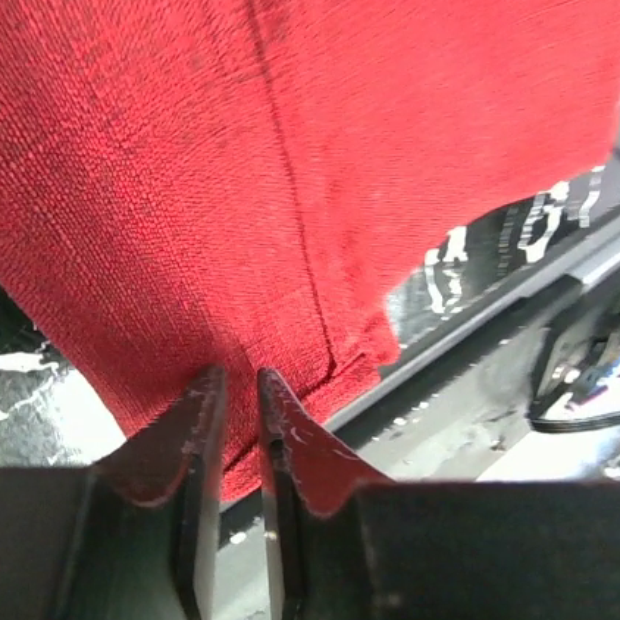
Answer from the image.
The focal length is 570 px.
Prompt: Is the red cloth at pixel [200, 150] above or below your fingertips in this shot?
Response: above

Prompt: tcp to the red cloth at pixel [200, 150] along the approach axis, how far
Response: 1.6 cm

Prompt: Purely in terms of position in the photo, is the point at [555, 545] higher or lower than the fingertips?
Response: lower

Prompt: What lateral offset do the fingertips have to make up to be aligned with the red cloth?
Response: left by 0.8 cm

